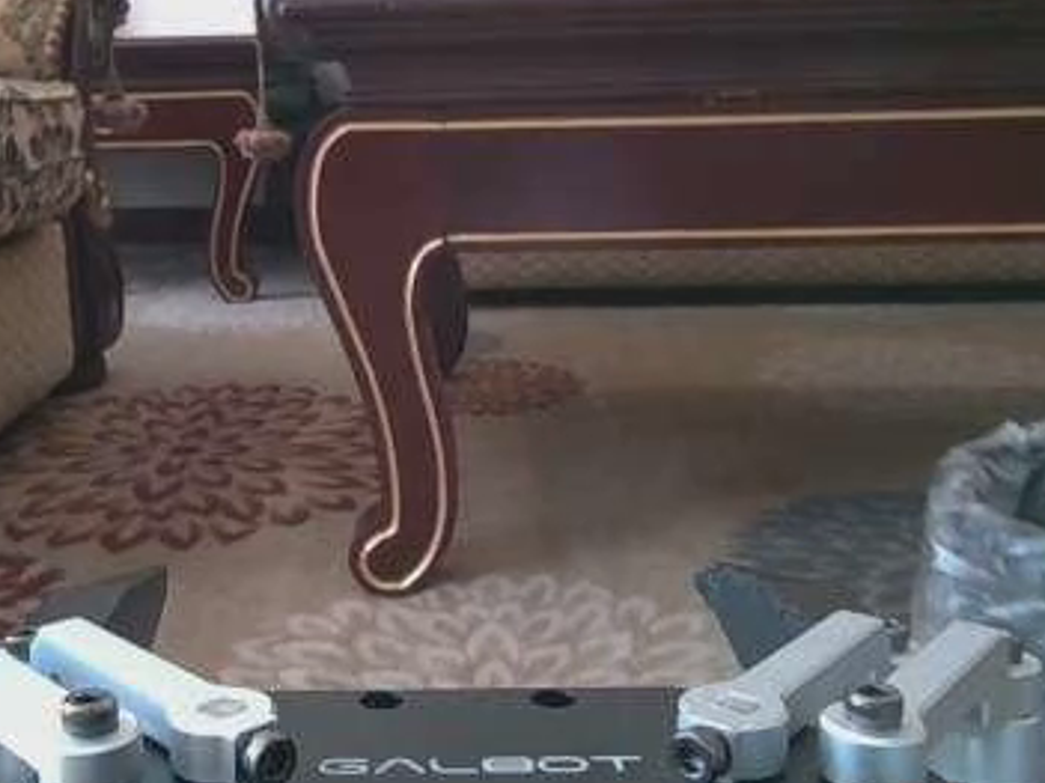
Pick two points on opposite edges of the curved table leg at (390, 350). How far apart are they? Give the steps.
Real size ≈ 38.6 cm
Edges: (361, 138), (422, 581)
Apparent size = √((422 − 361)² + (581 − 138)²) = 447 px
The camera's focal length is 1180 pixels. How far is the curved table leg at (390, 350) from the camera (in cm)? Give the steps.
Depth = focal length × real size / apparent size = 1180 × 38.6 / 447 = 101.9 cm
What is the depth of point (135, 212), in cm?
301.0
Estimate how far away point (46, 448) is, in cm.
144.9
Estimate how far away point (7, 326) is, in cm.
137.0
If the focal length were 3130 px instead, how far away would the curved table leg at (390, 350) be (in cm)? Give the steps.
Depth = focal length × real size / apparent size = 3130 × 38.6 / 447 = 270.3 cm
